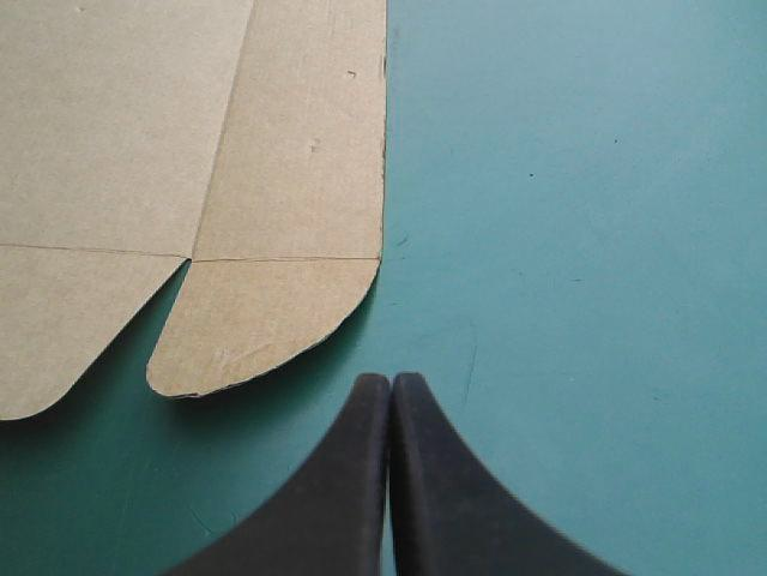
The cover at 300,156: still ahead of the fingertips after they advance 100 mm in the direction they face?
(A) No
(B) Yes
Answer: B
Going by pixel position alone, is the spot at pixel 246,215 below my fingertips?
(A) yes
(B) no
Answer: B
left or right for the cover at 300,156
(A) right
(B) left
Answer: B
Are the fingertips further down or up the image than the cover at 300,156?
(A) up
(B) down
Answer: B
